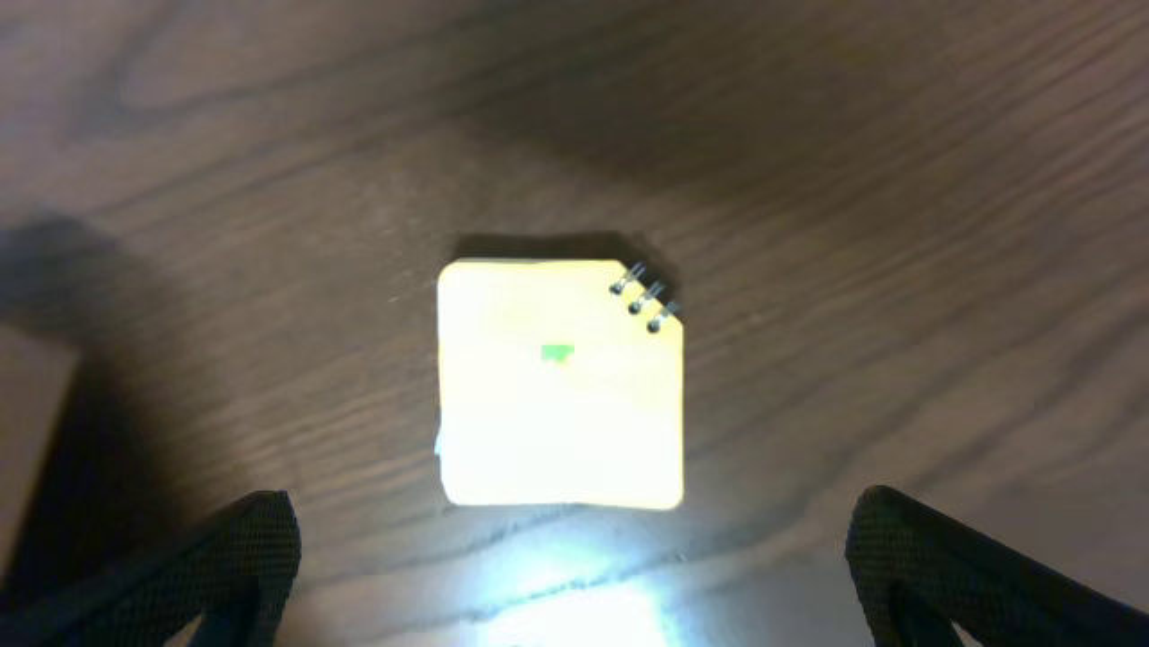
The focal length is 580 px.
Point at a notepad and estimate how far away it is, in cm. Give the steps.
Position in the image: (561, 335)
Edges: (558, 501), (561, 260)
Span in pixels = sqrt((561 - 558)^2 + (501 - 260)^2) = 241 px
Physical span: about 7.8 cm
Depth = focal length * physical span / span in pixels = 580 * 7.8 / 241 = 18.8 cm
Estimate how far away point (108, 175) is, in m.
0.210
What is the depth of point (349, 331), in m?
0.209
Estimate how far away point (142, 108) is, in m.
0.207
